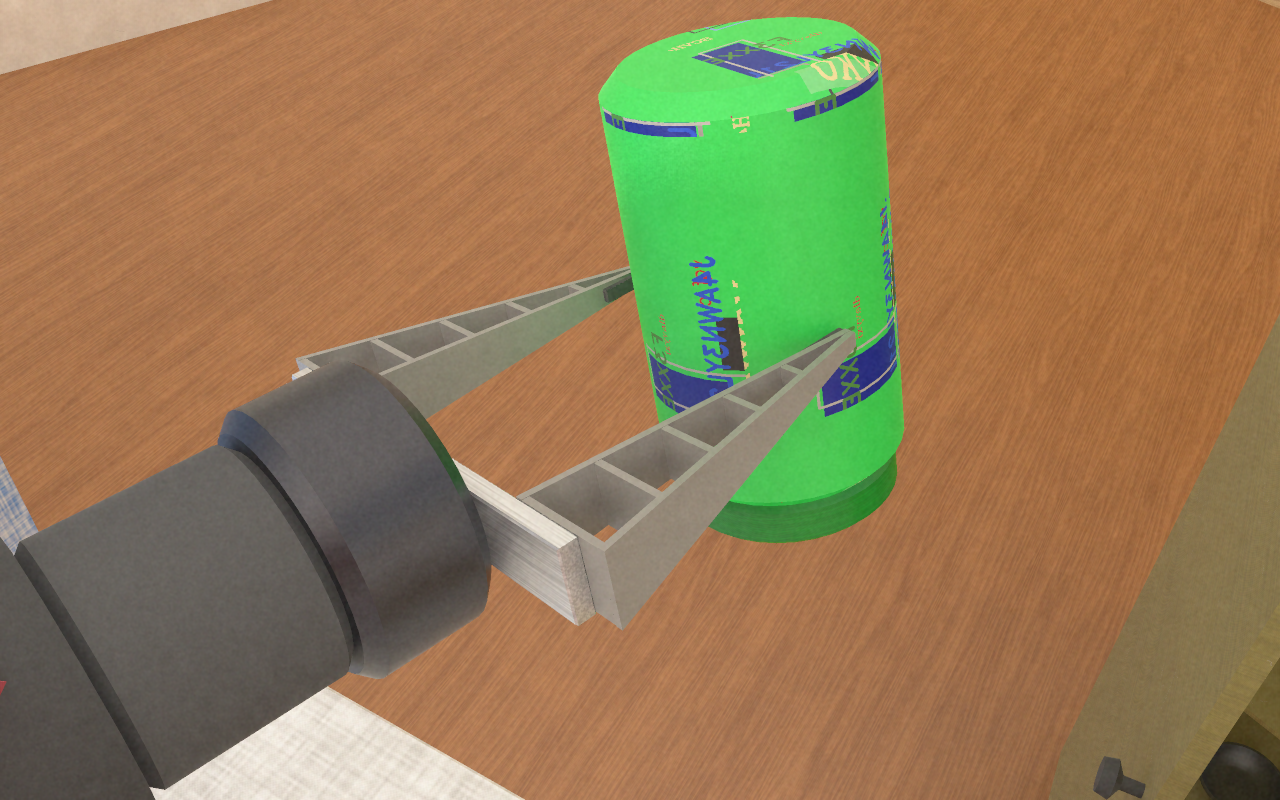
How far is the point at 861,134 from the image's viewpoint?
0.32 m

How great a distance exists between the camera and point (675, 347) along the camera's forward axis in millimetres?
351

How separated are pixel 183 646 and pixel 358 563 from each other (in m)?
0.04

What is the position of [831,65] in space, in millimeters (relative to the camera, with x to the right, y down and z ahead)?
(50, -87, 310)

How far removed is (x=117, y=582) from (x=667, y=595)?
1.27 metres

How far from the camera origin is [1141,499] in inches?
63.71

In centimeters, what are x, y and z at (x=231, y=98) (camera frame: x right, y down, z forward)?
(-81.3, -60.0, 235.9)

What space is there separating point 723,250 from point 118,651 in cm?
17.8

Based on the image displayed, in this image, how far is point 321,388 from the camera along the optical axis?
279 millimetres

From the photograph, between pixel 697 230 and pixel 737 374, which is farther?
pixel 737 374

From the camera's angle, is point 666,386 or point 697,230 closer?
point 697,230

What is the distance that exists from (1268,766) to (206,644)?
135.4 cm

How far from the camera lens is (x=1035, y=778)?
1312 millimetres

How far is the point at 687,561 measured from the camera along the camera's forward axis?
1.53m

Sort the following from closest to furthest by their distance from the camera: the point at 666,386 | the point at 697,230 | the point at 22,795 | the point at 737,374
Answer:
1. the point at 22,795
2. the point at 697,230
3. the point at 737,374
4. the point at 666,386

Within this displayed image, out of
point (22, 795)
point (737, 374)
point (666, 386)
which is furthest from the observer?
point (666, 386)

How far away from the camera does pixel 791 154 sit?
12.15 inches

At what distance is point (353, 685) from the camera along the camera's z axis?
1.38 meters

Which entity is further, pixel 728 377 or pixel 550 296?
pixel 550 296

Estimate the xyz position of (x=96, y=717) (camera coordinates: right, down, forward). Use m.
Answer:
(-0.107, 0.062, 0.233)

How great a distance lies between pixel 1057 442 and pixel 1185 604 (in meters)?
0.86

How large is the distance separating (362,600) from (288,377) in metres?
1.57

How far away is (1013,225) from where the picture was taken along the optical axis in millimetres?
2087
